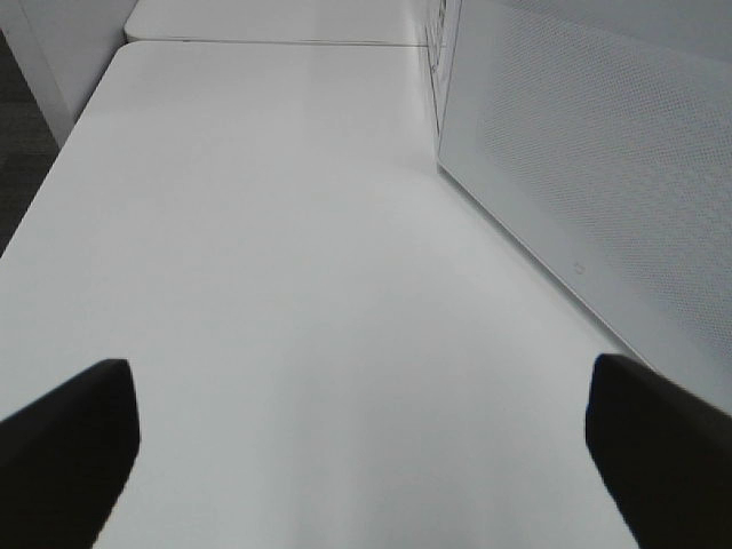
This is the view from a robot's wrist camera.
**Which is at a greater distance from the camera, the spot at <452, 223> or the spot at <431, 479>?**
In terms of distance to the camera, between the spot at <452, 223> and the spot at <431, 479> the larger belongs to the spot at <452, 223>.

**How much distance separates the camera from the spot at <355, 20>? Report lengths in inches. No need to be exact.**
The spot at <355, 20> has a depth from the camera of 28 inches.

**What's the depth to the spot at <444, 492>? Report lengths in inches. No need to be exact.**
The spot at <444, 492> has a depth from the camera of 13 inches.

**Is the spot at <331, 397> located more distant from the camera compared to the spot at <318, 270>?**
No

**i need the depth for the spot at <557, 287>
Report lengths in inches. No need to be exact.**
The spot at <557, 287> lies at roughly 17 inches from the camera.

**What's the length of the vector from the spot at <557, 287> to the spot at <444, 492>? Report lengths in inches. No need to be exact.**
The straight-line distance between the spot at <557, 287> and the spot at <444, 492> is 7 inches.

